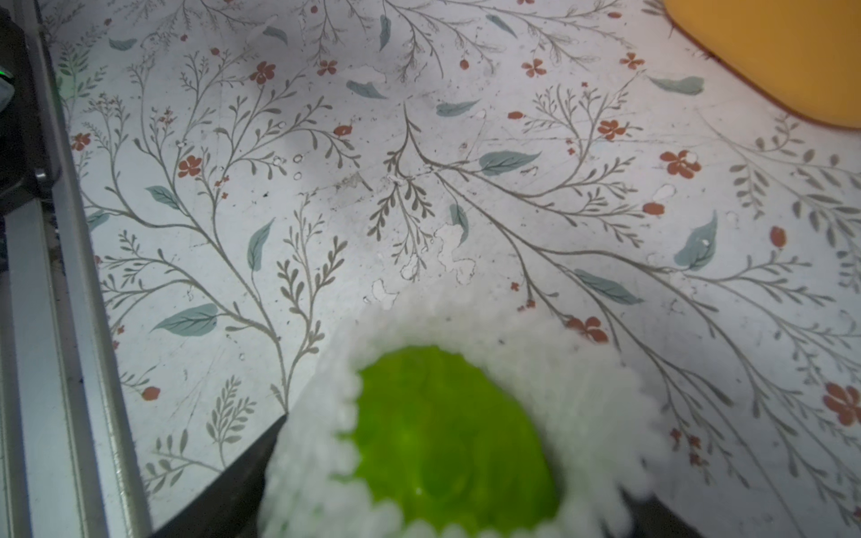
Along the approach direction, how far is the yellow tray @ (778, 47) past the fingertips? 10.5 centimetres
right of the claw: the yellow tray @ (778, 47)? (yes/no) yes
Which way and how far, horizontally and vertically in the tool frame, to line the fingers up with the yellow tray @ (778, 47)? 16.2 centimetres right, then 10.9 centimetres up
